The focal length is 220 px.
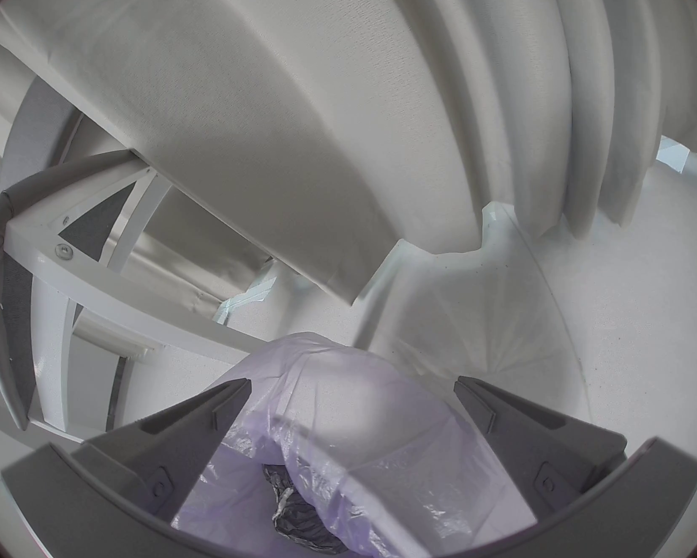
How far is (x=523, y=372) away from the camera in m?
0.213

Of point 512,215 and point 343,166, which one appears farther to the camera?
point 512,215

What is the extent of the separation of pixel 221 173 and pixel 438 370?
13.87 inches

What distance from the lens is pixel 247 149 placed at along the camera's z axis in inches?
7.40

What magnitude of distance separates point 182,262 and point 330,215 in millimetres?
458

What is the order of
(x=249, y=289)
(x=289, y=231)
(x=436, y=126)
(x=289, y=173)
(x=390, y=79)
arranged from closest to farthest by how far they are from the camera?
(x=390, y=79), (x=436, y=126), (x=289, y=173), (x=289, y=231), (x=249, y=289)

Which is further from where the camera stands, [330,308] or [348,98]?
[330,308]

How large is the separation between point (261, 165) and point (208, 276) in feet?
1.494

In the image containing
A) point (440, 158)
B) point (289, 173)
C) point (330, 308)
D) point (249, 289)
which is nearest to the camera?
point (440, 158)

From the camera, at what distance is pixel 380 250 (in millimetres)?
364

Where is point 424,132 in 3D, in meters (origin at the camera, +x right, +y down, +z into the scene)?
(0.065, -0.125, 0.159)

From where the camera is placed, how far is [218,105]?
0.150 m

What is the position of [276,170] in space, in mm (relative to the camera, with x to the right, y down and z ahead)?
(-79, -118, 216)

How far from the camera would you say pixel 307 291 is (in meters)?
0.491

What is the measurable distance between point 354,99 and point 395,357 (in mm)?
327

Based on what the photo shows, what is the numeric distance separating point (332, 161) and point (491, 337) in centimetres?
30.5

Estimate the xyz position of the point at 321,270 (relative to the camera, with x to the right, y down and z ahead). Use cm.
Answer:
(-4.0, -1.2, 31.5)

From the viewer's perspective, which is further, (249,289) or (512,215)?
(249,289)

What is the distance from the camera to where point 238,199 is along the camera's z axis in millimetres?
209

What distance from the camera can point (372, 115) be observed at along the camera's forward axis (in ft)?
0.553

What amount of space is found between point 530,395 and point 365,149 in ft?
1.141

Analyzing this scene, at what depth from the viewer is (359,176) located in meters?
0.273

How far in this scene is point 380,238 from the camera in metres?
0.352
